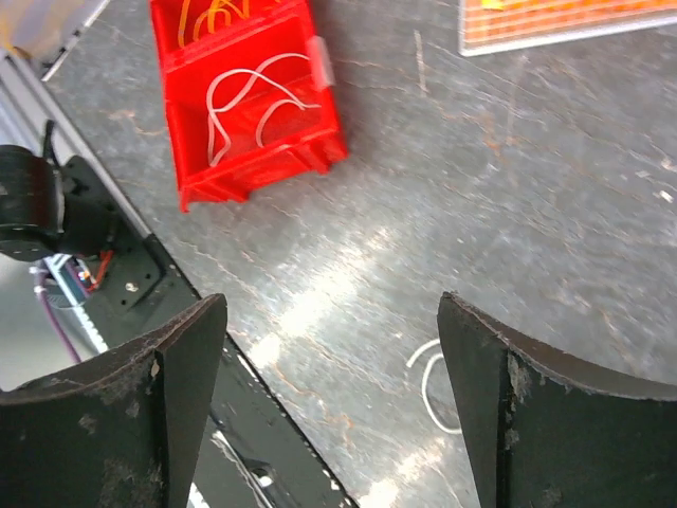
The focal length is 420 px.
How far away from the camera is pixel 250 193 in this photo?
418 mm

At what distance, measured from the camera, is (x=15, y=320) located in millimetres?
485

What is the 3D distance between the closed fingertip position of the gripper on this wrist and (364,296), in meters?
0.224

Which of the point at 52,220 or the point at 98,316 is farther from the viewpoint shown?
the point at 98,316

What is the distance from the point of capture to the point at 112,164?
18.75 inches

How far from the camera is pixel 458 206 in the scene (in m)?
0.358

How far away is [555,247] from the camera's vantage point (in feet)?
1.088

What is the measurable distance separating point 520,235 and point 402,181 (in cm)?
11.1

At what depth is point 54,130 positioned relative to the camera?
20.02 inches

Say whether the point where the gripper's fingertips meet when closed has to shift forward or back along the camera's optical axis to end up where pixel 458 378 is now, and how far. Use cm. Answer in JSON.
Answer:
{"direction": "back", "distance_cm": 2.2}

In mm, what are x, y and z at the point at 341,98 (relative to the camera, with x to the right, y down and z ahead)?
(4, -152, 403)

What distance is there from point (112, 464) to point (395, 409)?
0.306 metres

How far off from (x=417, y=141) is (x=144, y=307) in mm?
323

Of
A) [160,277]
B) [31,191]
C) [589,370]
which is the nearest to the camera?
[589,370]

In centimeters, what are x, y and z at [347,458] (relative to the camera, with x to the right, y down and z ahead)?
(0.9, 17.7, 35.7)

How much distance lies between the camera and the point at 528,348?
9.4 cm

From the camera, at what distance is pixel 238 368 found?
39.6 cm

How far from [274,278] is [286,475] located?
17.8 cm

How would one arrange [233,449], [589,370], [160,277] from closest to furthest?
[589,370] < [233,449] < [160,277]

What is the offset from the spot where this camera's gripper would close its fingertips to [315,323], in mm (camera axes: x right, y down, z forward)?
(-17, 45, 232)

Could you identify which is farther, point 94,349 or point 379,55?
point 94,349

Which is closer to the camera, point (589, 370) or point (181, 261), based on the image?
point (589, 370)

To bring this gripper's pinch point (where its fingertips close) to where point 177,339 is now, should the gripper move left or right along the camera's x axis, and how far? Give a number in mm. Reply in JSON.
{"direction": "left", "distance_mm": 38}

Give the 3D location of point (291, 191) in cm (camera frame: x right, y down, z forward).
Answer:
(-4.4, -6.2, 40.5)

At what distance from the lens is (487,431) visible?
104mm

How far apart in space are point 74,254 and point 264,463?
0.916ft

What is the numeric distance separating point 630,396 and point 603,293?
1.005 ft
